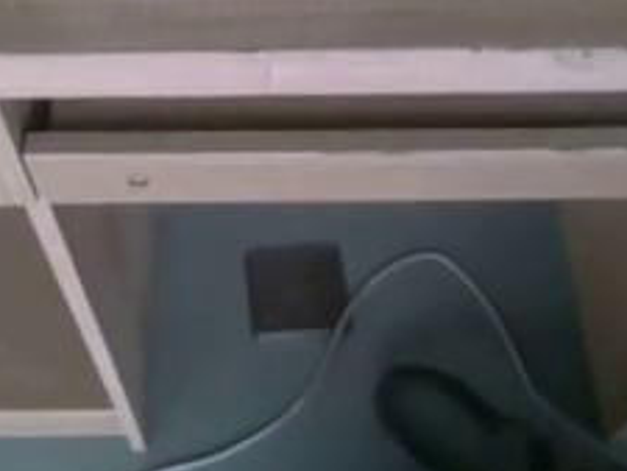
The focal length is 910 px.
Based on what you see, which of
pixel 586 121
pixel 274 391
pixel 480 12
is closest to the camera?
pixel 480 12

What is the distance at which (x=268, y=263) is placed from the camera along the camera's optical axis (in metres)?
1.011

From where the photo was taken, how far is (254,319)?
38.58 inches

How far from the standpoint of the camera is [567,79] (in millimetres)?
360

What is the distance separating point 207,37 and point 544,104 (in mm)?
174

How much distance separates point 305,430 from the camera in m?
0.930

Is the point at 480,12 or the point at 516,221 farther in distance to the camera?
the point at 516,221

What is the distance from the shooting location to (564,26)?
1.165 ft

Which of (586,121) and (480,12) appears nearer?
(480,12)

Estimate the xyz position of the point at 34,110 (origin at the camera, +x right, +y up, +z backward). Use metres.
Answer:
(-0.133, 0.058, -0.424)

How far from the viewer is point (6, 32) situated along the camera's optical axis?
33.4cm

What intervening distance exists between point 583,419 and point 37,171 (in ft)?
2.242

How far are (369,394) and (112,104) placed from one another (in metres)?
0.586

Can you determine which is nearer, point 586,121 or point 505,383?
point 586,121

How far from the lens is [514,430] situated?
3.078ft

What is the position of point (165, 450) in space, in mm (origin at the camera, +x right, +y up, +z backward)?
(-148, -209, -913)

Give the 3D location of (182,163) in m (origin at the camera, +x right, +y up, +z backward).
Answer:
(-0.063, 0.034, -0.432)

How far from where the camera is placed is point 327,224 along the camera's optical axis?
1.074 metres

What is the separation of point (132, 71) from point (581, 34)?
17.0 cm

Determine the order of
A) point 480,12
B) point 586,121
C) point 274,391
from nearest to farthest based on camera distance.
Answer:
point 480,12 → point 586,121 → point 274,391

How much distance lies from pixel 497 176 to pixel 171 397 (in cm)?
56.6

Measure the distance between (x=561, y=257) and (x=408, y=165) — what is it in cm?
62.7

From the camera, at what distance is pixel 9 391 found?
827 millimetres
